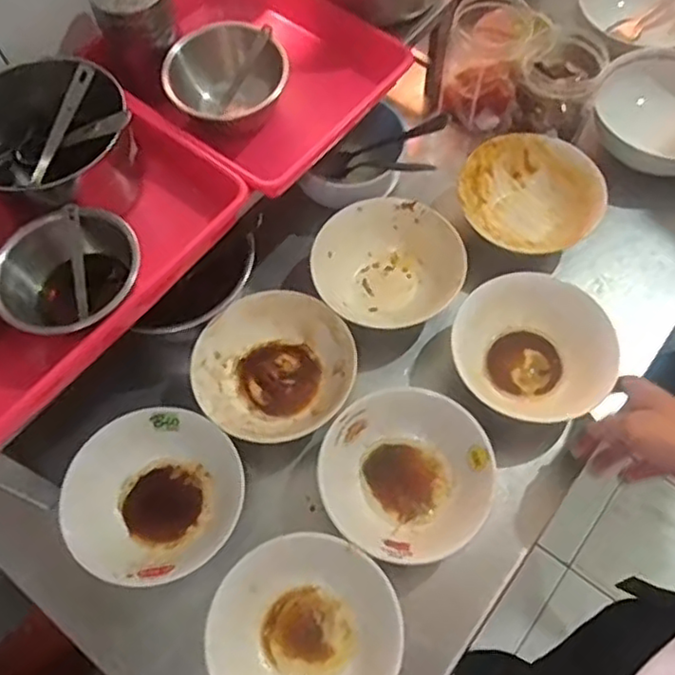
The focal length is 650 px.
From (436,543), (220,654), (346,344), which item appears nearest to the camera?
(220,654)

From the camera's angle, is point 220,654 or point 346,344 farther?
point 346,344

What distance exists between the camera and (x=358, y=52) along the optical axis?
0.656 meters

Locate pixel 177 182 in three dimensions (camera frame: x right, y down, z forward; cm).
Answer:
(-15.0, -14.4, 61.3)

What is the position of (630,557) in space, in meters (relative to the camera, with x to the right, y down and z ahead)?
(0.656, 0.493, 1.441)

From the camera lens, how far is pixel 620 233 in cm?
74.5

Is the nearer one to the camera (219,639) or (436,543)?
(219,639)

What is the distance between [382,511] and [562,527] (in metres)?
0.991

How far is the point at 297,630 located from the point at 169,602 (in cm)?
12.0

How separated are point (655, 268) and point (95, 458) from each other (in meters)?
0.628

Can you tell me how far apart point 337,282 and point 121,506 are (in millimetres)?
309

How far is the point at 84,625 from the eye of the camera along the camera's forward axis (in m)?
0.581

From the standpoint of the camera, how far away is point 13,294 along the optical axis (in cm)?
51.7

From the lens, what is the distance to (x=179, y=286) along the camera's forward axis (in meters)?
0.729

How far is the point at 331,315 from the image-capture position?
652mm

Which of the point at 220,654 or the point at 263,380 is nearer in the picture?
the point at 220,654

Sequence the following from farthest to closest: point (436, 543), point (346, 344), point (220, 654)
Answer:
point (346, 344) → point (436, 543) → point (220, 654)

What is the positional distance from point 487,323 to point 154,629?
0.442 metres

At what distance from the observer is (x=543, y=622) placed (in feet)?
4.396

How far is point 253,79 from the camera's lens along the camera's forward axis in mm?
642

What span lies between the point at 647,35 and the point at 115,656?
3.154ft

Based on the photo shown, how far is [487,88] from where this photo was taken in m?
0.784

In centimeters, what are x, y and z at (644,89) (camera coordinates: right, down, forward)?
(38.4, -31.0, 81.6)
